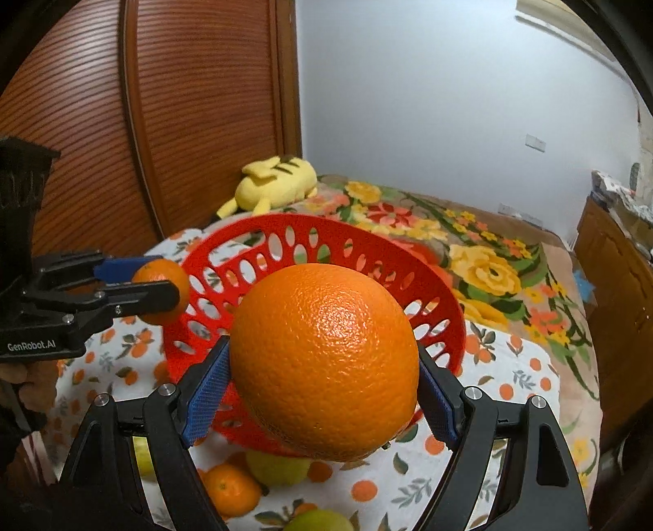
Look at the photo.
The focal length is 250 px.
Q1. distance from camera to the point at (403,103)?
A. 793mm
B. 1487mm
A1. B.

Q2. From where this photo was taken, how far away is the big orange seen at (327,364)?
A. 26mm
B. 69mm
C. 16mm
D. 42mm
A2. B.

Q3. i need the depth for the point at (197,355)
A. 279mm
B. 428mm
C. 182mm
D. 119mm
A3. C.

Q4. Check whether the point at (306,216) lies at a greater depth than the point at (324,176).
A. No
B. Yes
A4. A.

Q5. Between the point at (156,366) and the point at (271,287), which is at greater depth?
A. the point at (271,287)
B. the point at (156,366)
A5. B.

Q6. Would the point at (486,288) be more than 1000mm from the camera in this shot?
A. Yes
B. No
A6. B.

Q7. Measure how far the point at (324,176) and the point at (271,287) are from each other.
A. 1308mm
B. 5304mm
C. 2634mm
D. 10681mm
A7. A.

